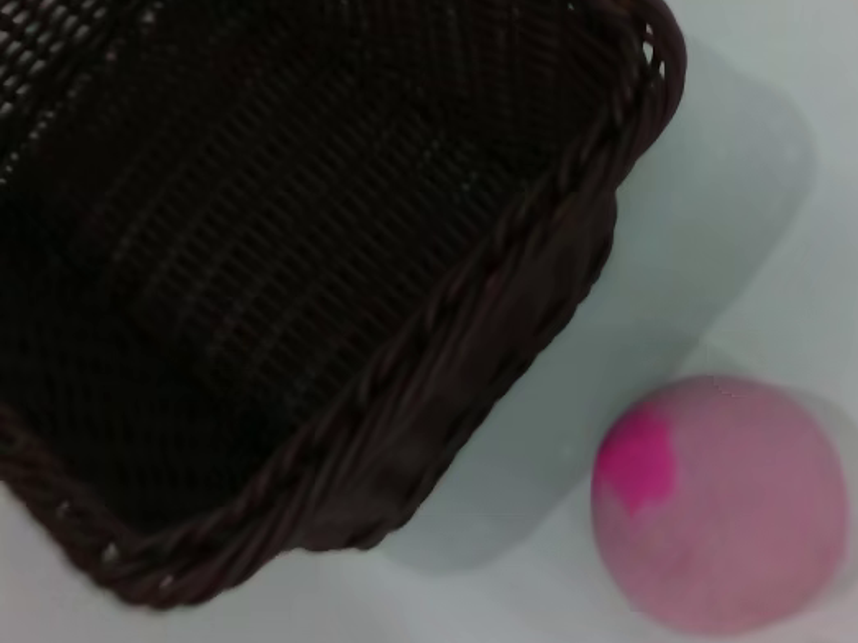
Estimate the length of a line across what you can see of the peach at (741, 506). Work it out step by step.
Physical size ~ 9.6 cm
Edge pixels: (591, 506), (848, 506)
Size in the image = 848 - 591 = 257 px
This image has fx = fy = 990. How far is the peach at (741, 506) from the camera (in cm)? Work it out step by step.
Distance = focal length * physical size / size in the image = 990 * 9.6 / 257 = 37.0 cm
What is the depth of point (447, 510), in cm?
40.1
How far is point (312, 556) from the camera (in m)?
0.41
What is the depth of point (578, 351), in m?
0.41
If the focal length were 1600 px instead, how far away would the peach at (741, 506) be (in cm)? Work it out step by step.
Distance = focal length * physical size / size in the image = 1600 * 9.6 / 257 = 59.8 cm
